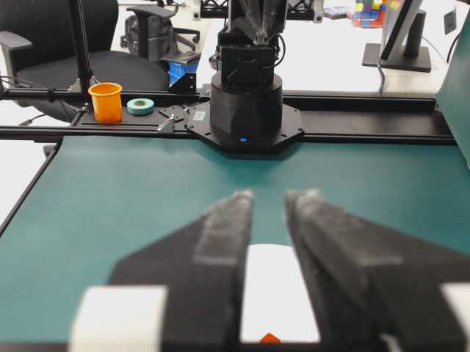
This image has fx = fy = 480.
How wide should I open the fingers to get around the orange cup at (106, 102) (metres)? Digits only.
0.047
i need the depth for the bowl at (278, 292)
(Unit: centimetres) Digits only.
49.3
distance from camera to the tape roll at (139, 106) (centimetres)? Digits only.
83.6
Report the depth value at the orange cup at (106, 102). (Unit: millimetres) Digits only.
784
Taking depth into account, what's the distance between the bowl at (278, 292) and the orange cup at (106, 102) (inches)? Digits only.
18.1
